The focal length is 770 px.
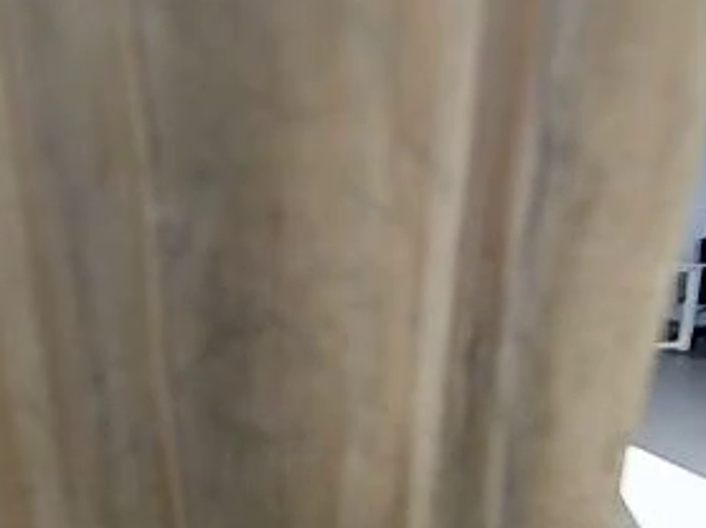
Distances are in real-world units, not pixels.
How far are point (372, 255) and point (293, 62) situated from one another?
0.012 metres

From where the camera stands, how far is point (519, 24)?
1.86 inches

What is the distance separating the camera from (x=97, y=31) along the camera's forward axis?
0.044 meters

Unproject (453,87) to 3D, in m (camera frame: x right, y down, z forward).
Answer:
(0.005, -0.010, 0.047)

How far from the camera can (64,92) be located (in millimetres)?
44

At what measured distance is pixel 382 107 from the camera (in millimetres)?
47

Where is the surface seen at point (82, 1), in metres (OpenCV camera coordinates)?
(-0.015, -0.014, 0.043)

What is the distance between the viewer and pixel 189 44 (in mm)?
45

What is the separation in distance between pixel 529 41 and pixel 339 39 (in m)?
0.011

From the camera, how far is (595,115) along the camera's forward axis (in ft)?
0.161

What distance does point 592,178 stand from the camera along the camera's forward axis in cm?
5.0

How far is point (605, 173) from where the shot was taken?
5.0 centimetres

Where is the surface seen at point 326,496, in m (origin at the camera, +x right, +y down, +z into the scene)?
(-0.002, 0.016, 0.053)

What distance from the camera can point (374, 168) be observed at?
1.87 inches
